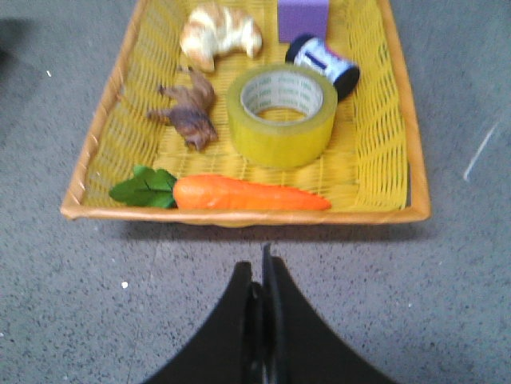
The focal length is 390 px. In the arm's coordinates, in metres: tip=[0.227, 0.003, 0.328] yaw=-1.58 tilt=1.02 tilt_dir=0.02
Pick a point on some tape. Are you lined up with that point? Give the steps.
Tape: pixel (282, 113)
Where the gripper would land if it went straight down: below the image
Gap right in the image ≈ 0.017 m
Gap up in the image ≈ 0.292 m
Image right, in the arm's axes = (cos(yaw), sin(yaw)) = (cos(-1.58), sin(-1.58)) = (-0.009, -1.000)
Image up, in the arm's axes = (-sin(yaw), cos(yaw)) = (1.000, -0.009)
Move = gap right × image right + gap up × image up = 0.017 × (-0.009, -1.000) + 0.292 × (1.000, -0.009) = (0.292, -0.020) m
Target = tip + move = (0.227, 0.003) + (0.292, -0.020) = (0.519, -0.017) m
Length of the move = √(0.292² + (-0.020)²) = 0.293 m
Lined up (within 0.02 m)? 0.293 ≥ 0.02, so no
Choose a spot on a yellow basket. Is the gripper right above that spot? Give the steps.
Yellow basket: pixel (403, 128)
Where the gripper would land if it went straight down: below the image
Gap right in the image ≈ 0.122 m
Gap up in the image ≈ 0.209 m
Image right, in the arm's axes = (cos(yaw), sin(yaw)) = (cos(-1.58), sin(-1.58)) = (-0.009, -1.000)
Image up, in the arm's axes = (-sin(yaw), cos(yaw)) = (1.000, -0.009)
Move = gap right × image right + gap up × image up = 0.122 × (-0.009, -1.000) + 0.209 × (1.000, -0.009) = (0.208, -0.124) m
Target = tip + move = (0.227, 0.003) + (0.208, -0.124) = (0.435, -0.121) m
Length of the move = √(0.208² + (-0.124)²) = 0.242 m
Lined up (within 0.02 m)? 0.242 ≥ 0.02, so no
